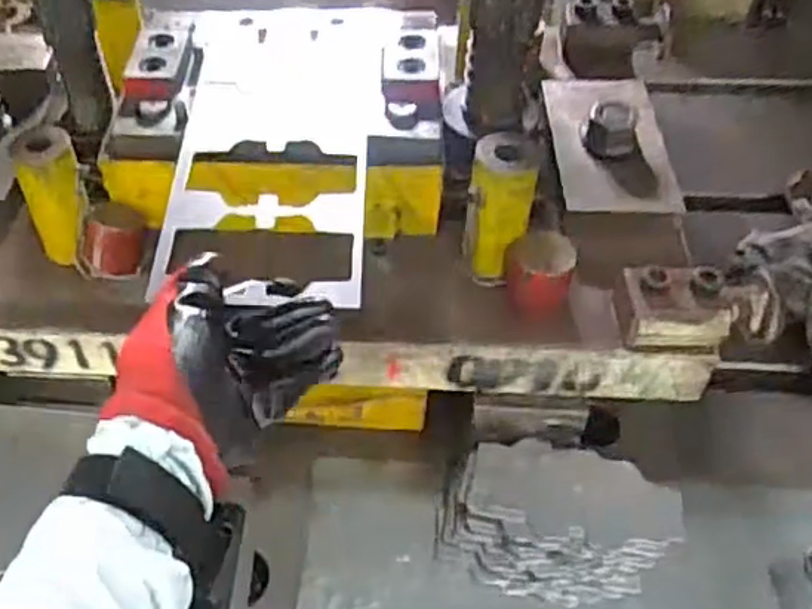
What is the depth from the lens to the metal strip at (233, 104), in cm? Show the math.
Edges: (341, 12), (341, 310)
True size across the line of sight ~ 19.9 cm
Apparent size = 310 - 12 = 298 px
Focal length ~ 860 px
Distance = focal length * true size / apparent size = 860 * 19.9 / 298 = 57.4 cm
